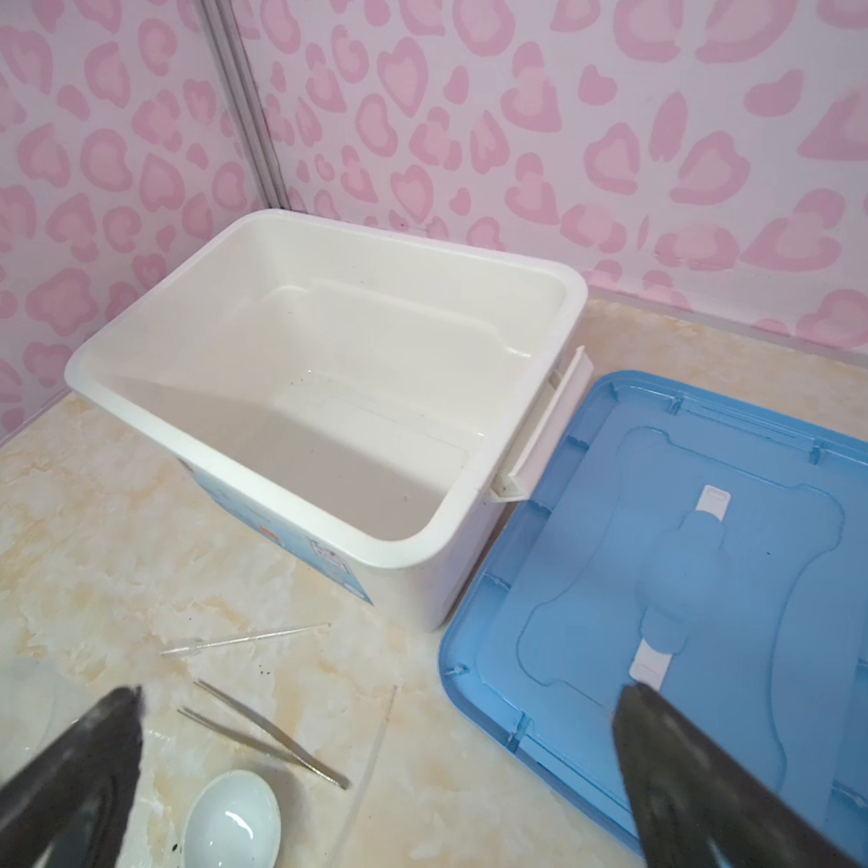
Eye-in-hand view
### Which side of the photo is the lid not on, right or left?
left

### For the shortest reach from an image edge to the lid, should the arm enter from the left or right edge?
right

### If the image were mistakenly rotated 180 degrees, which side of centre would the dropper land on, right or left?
right

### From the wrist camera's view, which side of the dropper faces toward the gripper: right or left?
right

